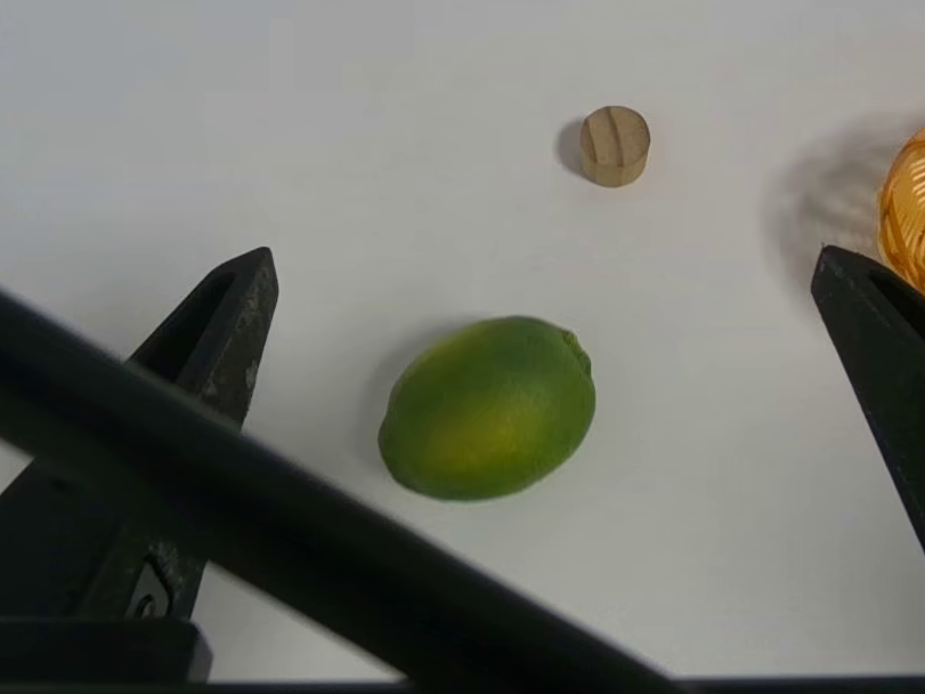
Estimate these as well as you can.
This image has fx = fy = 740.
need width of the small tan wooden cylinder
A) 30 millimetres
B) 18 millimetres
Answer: A)
